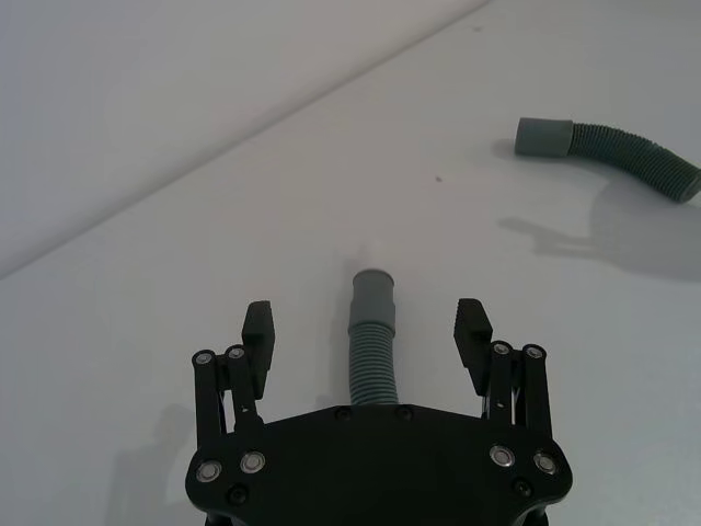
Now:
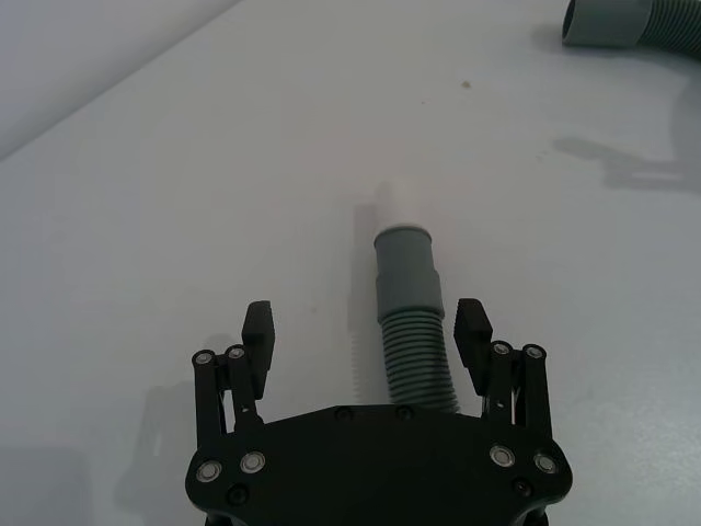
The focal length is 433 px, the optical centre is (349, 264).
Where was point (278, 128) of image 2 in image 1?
[300, 206]
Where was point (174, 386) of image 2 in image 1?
hidden
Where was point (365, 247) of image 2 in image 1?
[351, 287]
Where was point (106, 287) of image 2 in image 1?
[168, 306]
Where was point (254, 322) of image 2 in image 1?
on the gripper
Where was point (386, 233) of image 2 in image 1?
[362, 273]
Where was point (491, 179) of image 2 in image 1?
[449, 244]
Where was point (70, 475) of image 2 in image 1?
[128, 425]
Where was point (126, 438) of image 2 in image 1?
[168, 404]
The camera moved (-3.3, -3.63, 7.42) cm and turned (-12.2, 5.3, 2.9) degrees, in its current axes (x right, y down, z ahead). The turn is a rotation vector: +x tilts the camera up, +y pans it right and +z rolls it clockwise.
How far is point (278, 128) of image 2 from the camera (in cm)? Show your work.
Match in image 1: (300, 206)
Lens distortion: small
Corrected for the turn = (300, 206) rotated by (12.2, -5.3, -2.9) degrees = (249, 110)
Parallax in x = 249 - 278 = -29 px
Pixels from centre = 249 - 349 = -100 px
Depth = (focal length * move right - pixels from centre * move ahead) / parallax = (433 * (-3.3) - (-100) * 7.42) / (-29) = (-1428.9 - (-742)) / (-29) = -686.9 / (-29) = 23.7 cm
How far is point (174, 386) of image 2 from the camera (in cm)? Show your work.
Match in image 1: hidden, so can't triangulate
Estimated depth: about 17.8 cm
